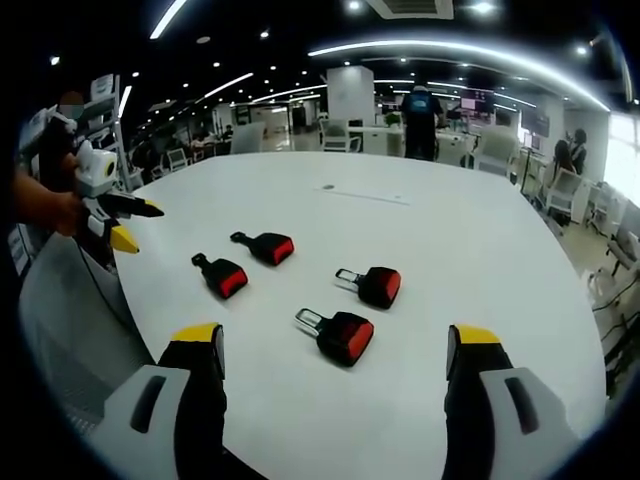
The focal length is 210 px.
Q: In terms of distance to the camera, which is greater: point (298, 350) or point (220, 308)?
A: Point (220, 308)
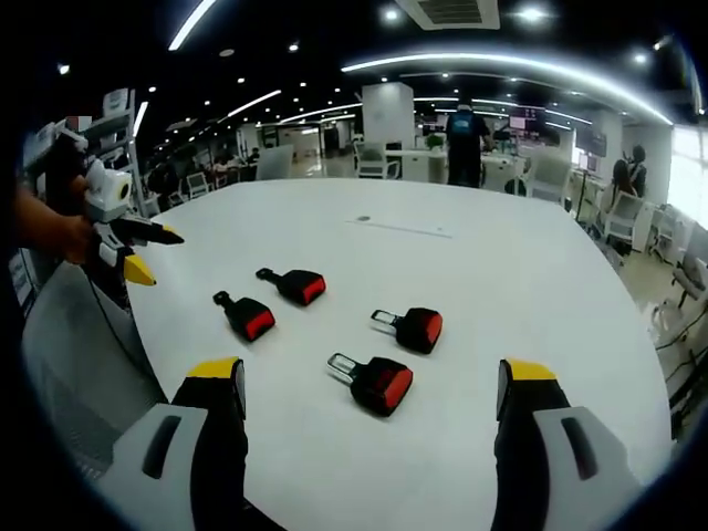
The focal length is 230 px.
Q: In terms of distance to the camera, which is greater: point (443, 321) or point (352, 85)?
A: Point (352, 85)
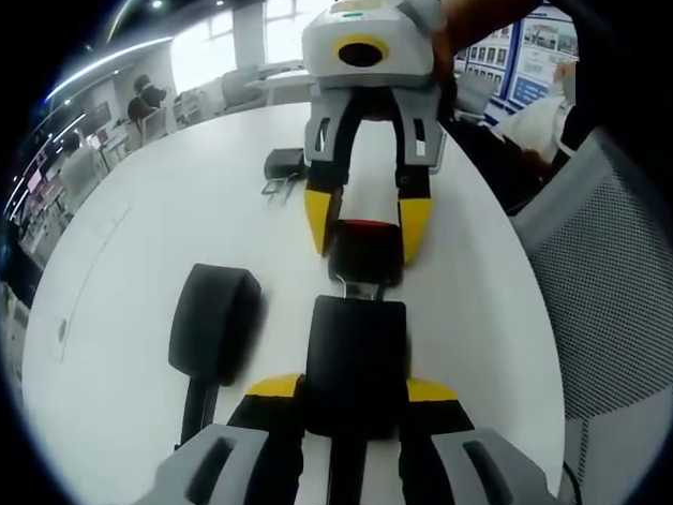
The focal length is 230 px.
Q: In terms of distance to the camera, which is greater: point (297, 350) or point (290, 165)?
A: Point (290, 165)
